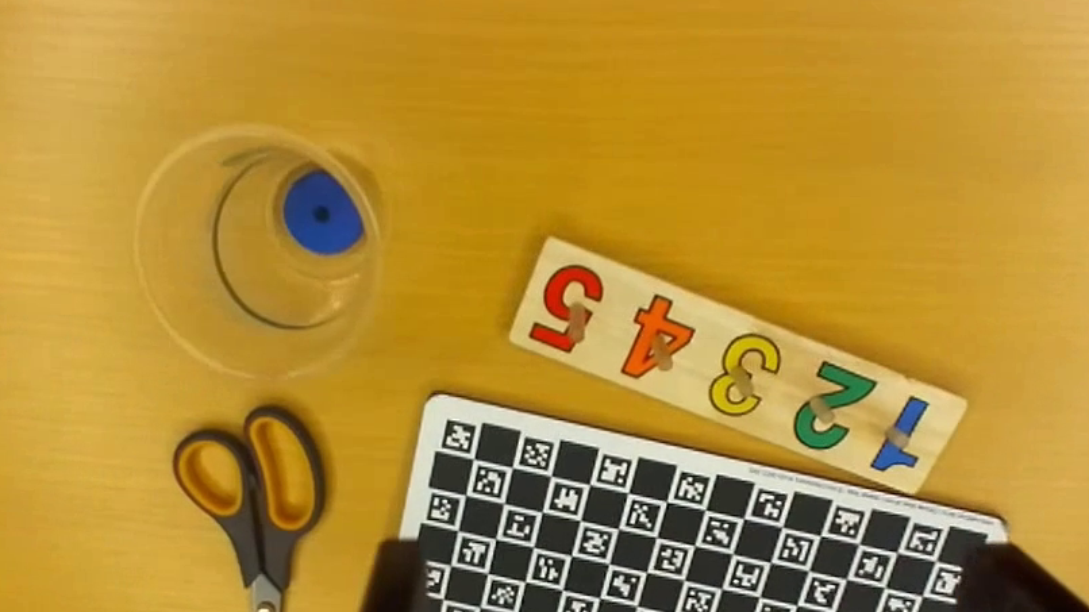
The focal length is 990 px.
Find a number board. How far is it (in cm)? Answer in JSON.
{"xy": [662, 341], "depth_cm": 47.6}
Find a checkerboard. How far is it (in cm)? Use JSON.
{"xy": [693, 607], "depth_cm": 52.1}
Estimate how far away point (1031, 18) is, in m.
0.419
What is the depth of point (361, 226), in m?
0.457
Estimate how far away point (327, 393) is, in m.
0.505
